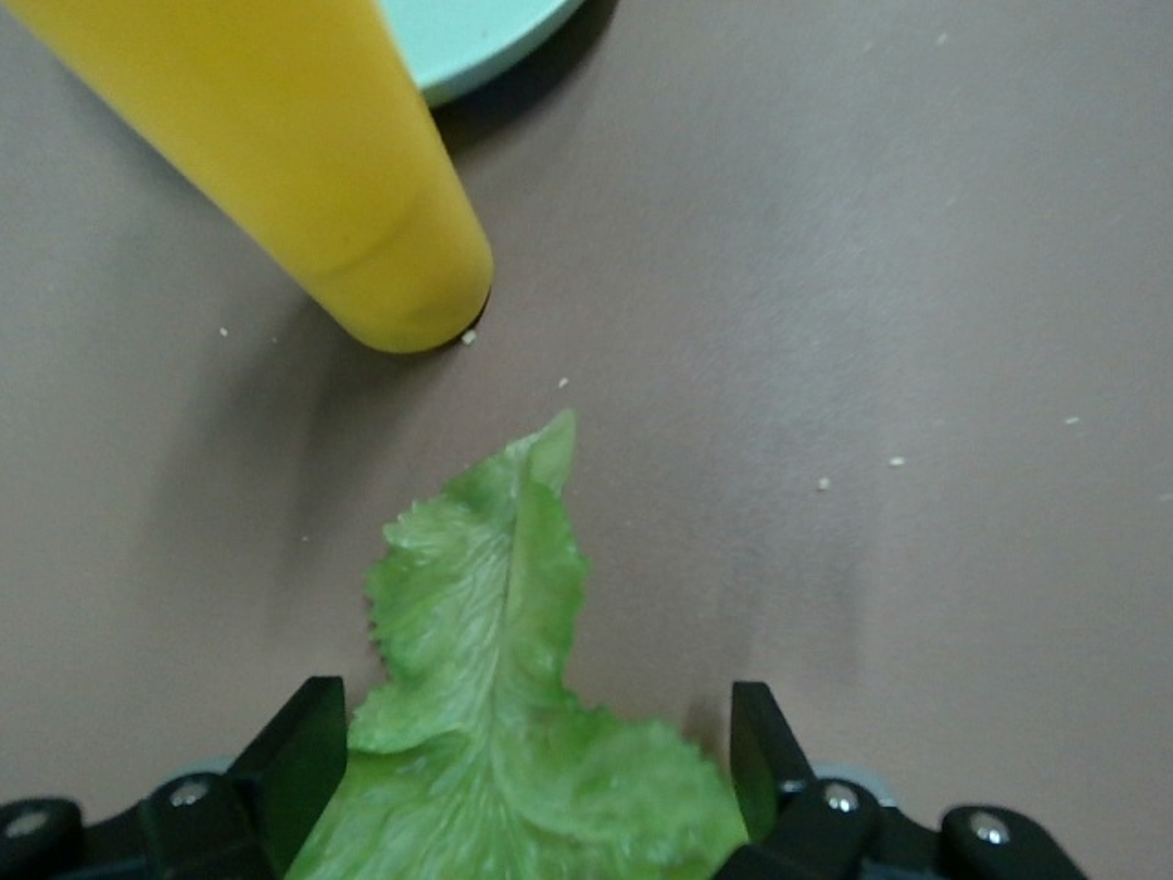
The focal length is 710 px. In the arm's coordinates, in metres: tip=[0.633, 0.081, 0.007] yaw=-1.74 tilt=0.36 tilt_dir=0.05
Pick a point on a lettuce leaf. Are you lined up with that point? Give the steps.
Lettuce leaf: pixel (482, 774)
Going straight down, the gripper lands at: (542, 701)
Offset right in the picture ≈ -0.010 m
Offset up in the picture ≈ -0.012 m
Picture right, in the arm's axes = (cos(yaw), sin(yaw)) = (cos(-1.74), sin(-1.74)) = (-0.168, -0.986)
Picture up, in the arm's axes = (-sin(yaw), cos(yaw)) = (0.986, -0.168)
Move = offset right * picture right + offset up * picture up = -0.010 * (-0.168, -0.986) + (-0.012) * (0.986, -0.168) = (-0.010, 0.012) m
Target = tip + move = (0.633, 0.081) + (-0.010, 0.012) = (0.623, 0.093) m
Distance to move = sqrt((-0.010)^2 + 0.012^2) = 0.016 m
Lined up (within 0.02 m)? 0.016 < 0.02, so yes
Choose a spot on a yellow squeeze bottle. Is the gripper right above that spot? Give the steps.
Yellow squeeze bottle: pixel (286, 109)
Going straight down, the gripper lands at: (542, 701)
Offset right in the picture ≈ -0.028 m
Offset up in the picture ≈ 0.096 m
Picture right, in the arm's axes = (cos(yaw), sin(yaw)) = (cos(-1.74), sin(-1.74)) = (-0.168, -0.986)
Picture up, in the arm's axes = (-sin(yaw), cos(yaw)) = (0.986, -0.168)
Move = offset right * picture right + offset up * picture up = -0.028 * (-0.168, -0.986) + 0.096 * (0.986, -0.168) = (0.099, 0.011) m
Target = tip + move = (0.633, 0.081) + (0.099, 0.011) = (0.732, 0.092) m
Distance to move = sqrt(0.099^2 + 0.011^2) = 0.100 m
Lined up (within 0.02 m)? 0.100 >= 0.02, so no
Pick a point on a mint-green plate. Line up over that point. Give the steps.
Mint-green plate: pixel (470, 28)
Going straight down, the gripper lands at: (542, 701)
Offset right in the picture ≈ -0.023 m
Offset up in the picture ≈ 0.192 m
Picture right, in the arm's axes = (cos(yaw), sin(yaw)) = (cos(-1.74), sin(-1.74)) = (-0.168, -0.986)
Picture up, in the arm's axes = (-sin(yaw), cos(yaw)) = (0.986, -0.168)
Move = offset right * picture right + offset up * picture up = -0.023 * (-0.168, -0.986) + 0.192 * (0.986, -0.168) = (0.193, -0.010) m
Target = tip + move = (0.633, 0.081) + (0.193, -0.010) = (0.826, 0.071) m
Distance to move = sqrt(0.193^2 + (-0.010)^2) = 0.193 m
Lined up before the move (within 0.02 m)? 0.193 >= 0.02, so no
